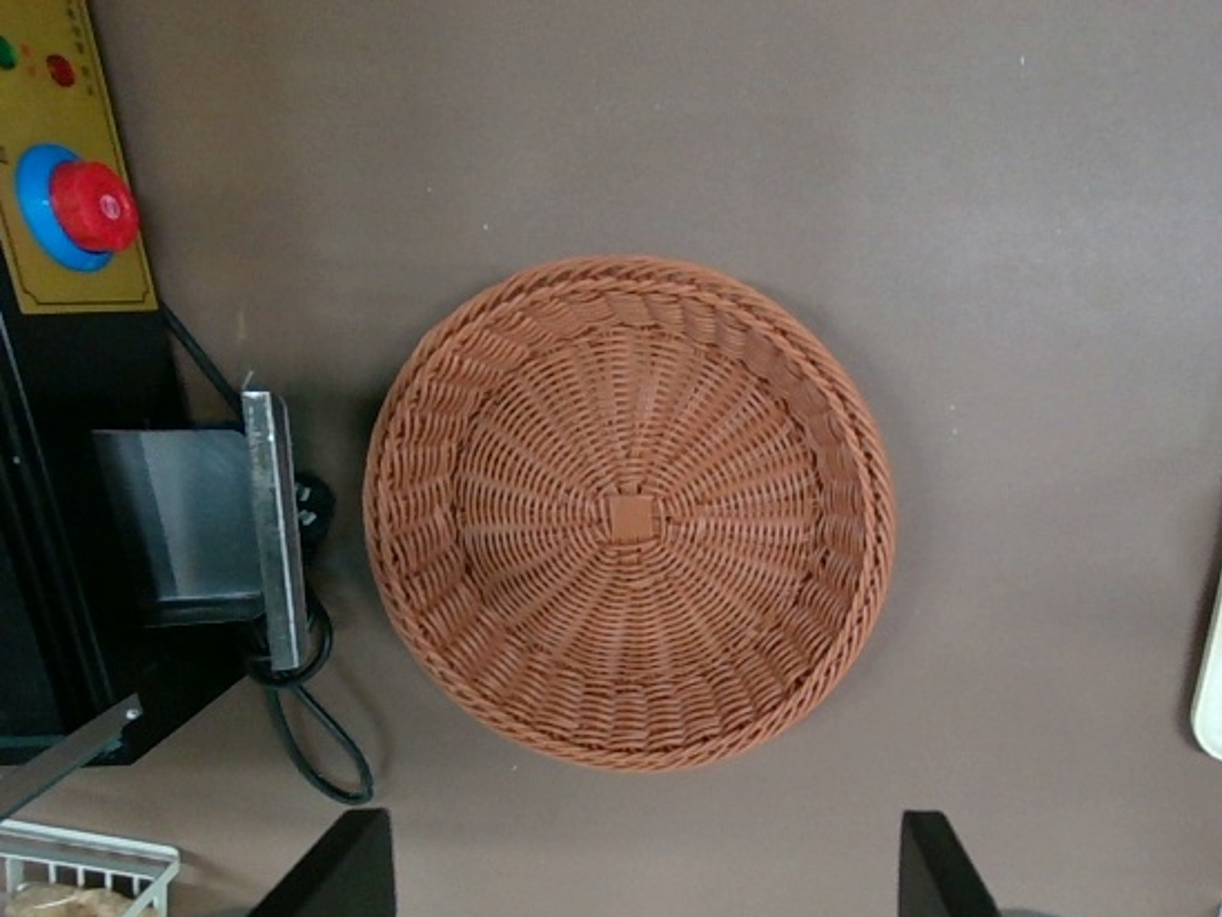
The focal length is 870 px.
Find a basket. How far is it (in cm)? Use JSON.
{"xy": [631, 510], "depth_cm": 52.1}
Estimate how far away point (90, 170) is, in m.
0.423
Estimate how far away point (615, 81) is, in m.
0.462
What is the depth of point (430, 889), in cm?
61.7
